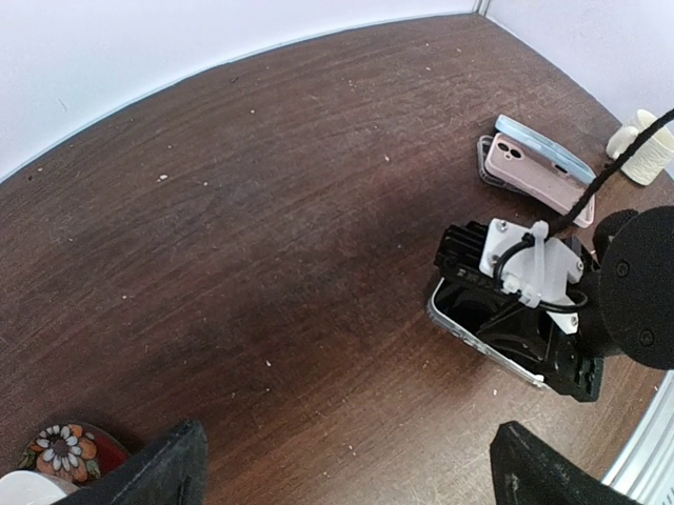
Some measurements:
Operator: To separate the pink phone seen at column 520, row 167 from the gripper, is it good advice to move the pink phone seen at column 520, row 167 toward the camera image's right?
A. no
B. yes
Robot: B
Operator: If this photo were rotated 90 degrees clockwise, would the pink phone seen at column 520, row 167 end up nearer the bottom or top?
A. bottom
B. top
Robot: A
